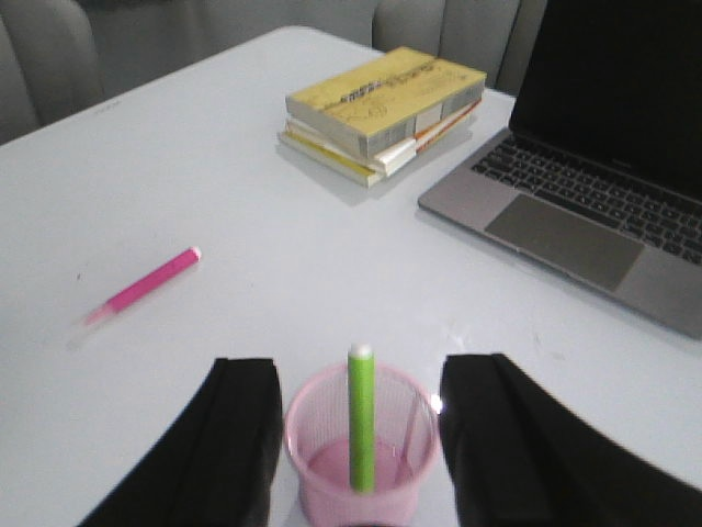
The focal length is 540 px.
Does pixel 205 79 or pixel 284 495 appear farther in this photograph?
pixel 205 79

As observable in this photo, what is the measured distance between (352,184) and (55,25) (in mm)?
527

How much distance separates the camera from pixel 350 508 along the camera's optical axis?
295 millimetres

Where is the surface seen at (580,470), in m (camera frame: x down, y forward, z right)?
(0.031, 0.076, 0.032)

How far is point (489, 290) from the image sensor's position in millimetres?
514

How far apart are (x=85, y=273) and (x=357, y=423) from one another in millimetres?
360

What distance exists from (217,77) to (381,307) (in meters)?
0.508

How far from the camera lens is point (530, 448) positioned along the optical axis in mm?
88

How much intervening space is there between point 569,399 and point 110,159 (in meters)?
0.569

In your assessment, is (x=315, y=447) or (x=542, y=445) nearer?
(x=542, y=445)

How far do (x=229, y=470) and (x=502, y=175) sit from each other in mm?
597

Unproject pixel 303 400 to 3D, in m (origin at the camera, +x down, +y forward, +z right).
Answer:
(0.088, 0.318, -0.026)

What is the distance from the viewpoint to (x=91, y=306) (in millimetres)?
499

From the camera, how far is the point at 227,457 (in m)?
0.085

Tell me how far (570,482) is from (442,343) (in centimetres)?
40.1

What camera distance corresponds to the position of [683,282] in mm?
510

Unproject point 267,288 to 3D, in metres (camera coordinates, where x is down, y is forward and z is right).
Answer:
(0.036, 0.516, -0.077)

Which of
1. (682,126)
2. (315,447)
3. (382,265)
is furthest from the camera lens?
(682,126)

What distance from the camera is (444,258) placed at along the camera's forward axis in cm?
54.4

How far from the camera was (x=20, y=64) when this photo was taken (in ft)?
2.622

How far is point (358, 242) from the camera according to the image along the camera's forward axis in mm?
560

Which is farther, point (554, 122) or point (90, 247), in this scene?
point (554, 122)

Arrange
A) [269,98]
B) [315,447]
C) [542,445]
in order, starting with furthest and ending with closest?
[269,98], [315,447], [542,445]
